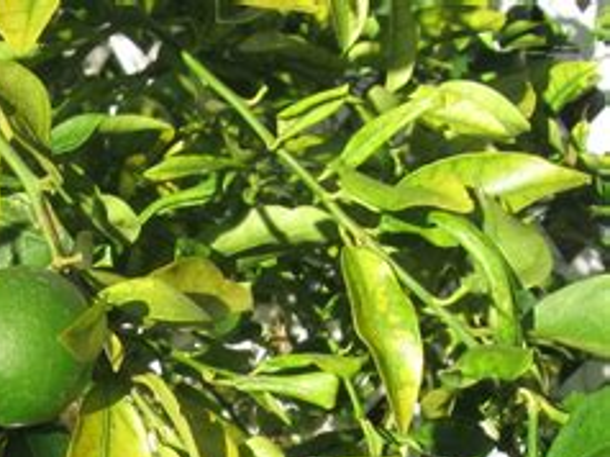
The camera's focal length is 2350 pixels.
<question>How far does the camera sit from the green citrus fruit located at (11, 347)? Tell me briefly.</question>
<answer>84.7 cm.</answer>
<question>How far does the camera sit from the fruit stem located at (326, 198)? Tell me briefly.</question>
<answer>98.4 cm.</answer>
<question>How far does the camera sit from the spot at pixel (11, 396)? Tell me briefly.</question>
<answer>86.3 cm.</answer>
